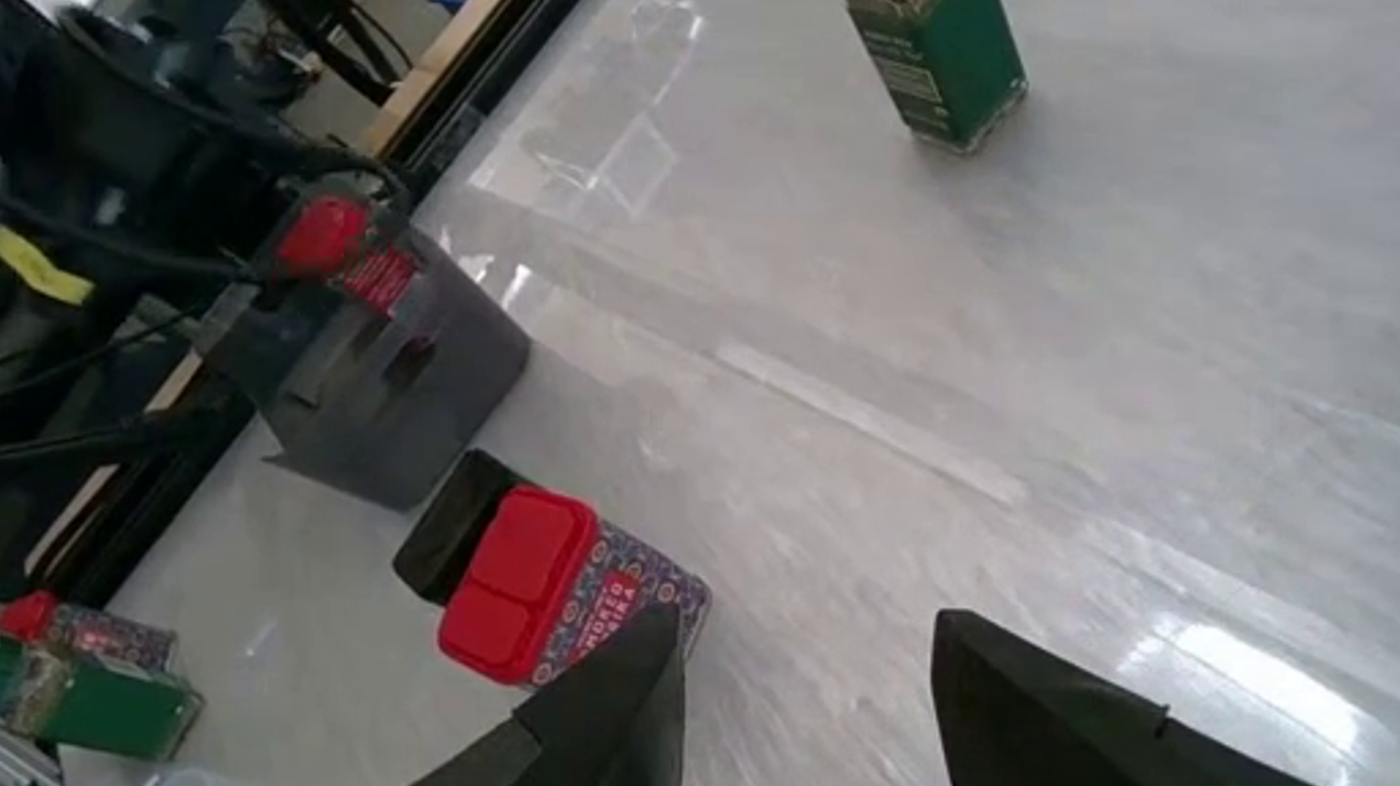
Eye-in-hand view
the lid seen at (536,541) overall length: 6.5 centimeters
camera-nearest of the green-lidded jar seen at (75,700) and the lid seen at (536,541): the lid
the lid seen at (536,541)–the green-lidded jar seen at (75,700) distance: 33.9 centimeters
